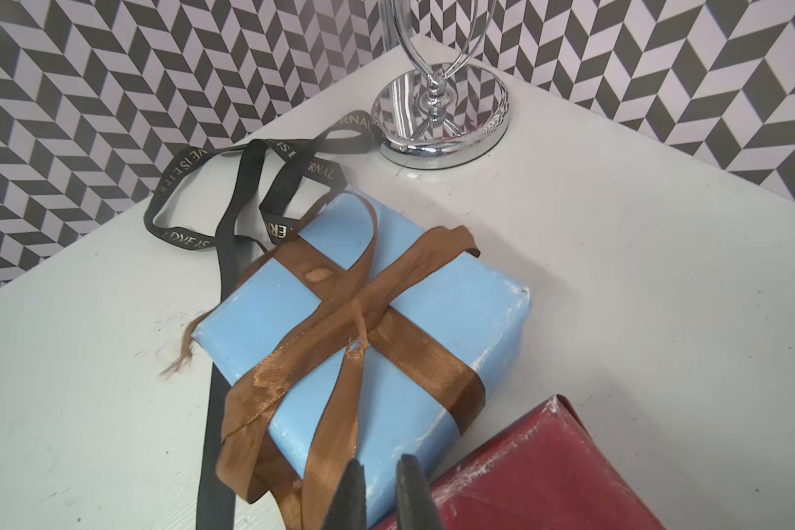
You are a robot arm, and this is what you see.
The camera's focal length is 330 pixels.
The planar move that aligns the end effector with the dark red box at (x=536, y=502) is 6 centimeters right and 3 centimeters down.
The gripper's remaining advance to be level with the light blue box at (x=470, y=307) is 9 centimeters.
To bring the tool in line with the light blue box at (x=470, y=307), nudge it right.
The brown satin ribbon bow sits 8 centimeters from the gripper's fingertips.
Seen from the camera, the dark red box at (x=536, y=502) lies at a depth of 12 centimeters.
